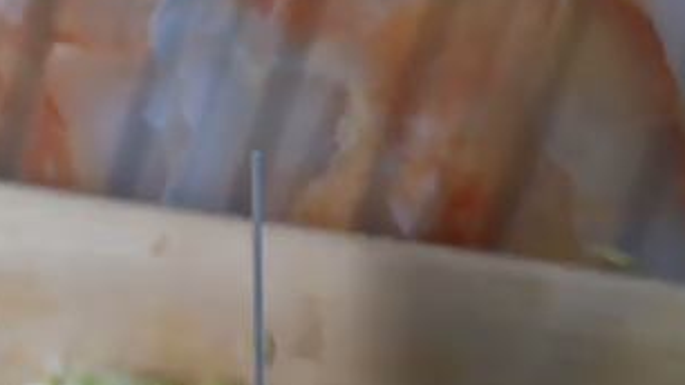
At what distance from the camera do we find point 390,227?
0.33 metres

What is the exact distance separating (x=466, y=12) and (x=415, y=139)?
4.2 centimetres

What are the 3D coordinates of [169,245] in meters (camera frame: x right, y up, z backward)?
(-0.054, -0.016, -0.310)

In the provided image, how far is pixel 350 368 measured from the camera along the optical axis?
31.2cm

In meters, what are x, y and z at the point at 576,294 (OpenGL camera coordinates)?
(0.071, -0.031, -0.311)

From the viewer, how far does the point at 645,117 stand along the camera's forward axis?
0.32 metres

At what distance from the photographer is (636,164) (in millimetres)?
324

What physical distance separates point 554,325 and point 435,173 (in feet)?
0.20

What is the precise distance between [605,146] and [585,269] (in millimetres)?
39

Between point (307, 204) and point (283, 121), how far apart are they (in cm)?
2.8

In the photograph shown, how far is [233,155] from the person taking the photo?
1.071 feet

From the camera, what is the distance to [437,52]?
32.3 centimetres

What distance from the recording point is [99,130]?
32.7 cm

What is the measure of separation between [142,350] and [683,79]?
7.39 inches

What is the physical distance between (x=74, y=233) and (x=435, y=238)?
11.4 cm

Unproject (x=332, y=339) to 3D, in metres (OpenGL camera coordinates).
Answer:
(-0.003, -0.045, -0.312)

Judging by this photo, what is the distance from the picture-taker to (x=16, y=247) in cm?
31.0

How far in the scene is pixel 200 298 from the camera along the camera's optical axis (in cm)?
31.1
